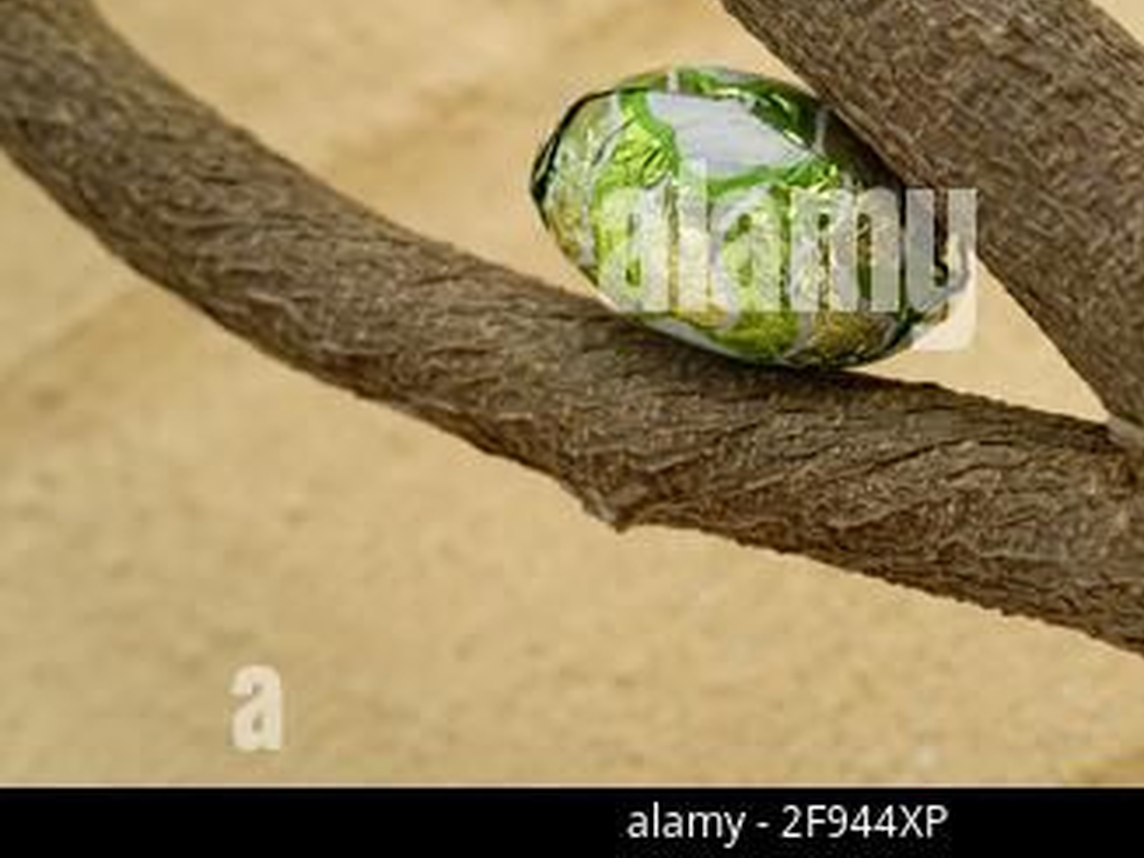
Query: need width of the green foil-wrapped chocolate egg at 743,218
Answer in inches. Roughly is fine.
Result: It measures about 1 inch.
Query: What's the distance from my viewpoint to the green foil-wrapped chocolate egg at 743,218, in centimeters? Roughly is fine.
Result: 37 centimeters or so.
